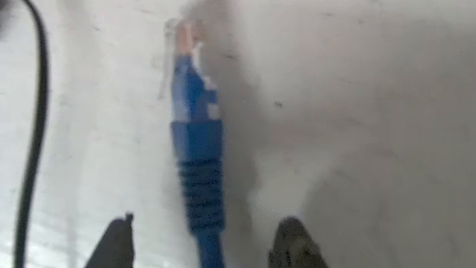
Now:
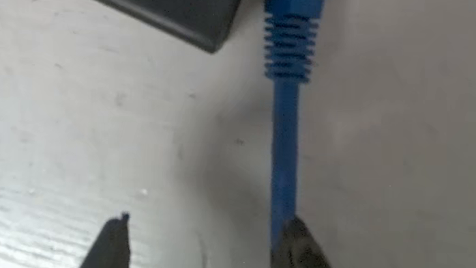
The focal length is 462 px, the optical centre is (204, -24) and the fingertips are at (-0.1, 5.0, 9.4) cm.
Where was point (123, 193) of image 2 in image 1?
[157, 157]
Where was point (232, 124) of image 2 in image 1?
[272, 88]
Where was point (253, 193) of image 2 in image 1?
[291, 158]
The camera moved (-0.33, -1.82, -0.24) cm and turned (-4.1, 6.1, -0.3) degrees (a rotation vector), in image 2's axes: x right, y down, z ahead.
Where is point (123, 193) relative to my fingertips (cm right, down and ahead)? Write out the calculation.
In image 1: (157, 157)
Lens distortion: small
Without the rotation = (157, 157) rotated by (4.1, -6.1, 0.3) degrees = (108, 122)
Shift in y = 122 − 193 = -71 px
Pixels from centre = 122 − (-24) = 146 px
Depth = (focal length × move down − pixels from centre × move ahead) ÷ shift = (462 × (-1.82) − 146 × (-0.24)) ÷ (-71) = (-840.84 − (-35.04)) ÷ (-71) = -805.8 ÷ (-71) = 11.3 cm
Right of the camera ≈ -2.0 cm
Down from the camera ≈ 5.0 cm
Offset = (right, down, depth) − fingertips = (-2.0, 5.0, 11.3) − (-0.1, 5.0, 9.4) = (-1.9, 0.0, 1.9) cm
If I closed now, would that point be between the fingertips? no
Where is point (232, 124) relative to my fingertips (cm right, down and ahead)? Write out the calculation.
In image 1: (272, 88)
Lens distortion: small
Without the rotation = (272, 88) rotated by (4.1, -6.1, 0.3) degrees = (221, 53)
Shift in y = 53 − 124 = -71 px
Pixels from centre = 53 − (-24) = 77 px
Depth = (focal length × move down − pixels from centre × move ahead) ÷ shift = (462 × (-1.82) − 77 × (-0.24)) ÷ (-71) = (-840.84 − (-18.48)) ÷ (-71) = -822.36 ÷ (-71) = 11.6 cm
Right of the camera ≈ 0.7 cm
Down from the camera ≈ 3.5 cm
Offset = (right, down, depth) − fingertips = (0.7, 3.5, 11.6) − (-0.1, 5.0, 9.4) = (0.8, -1.5, 2.2) cm
If I closed now, would that point be between the fingertips? no
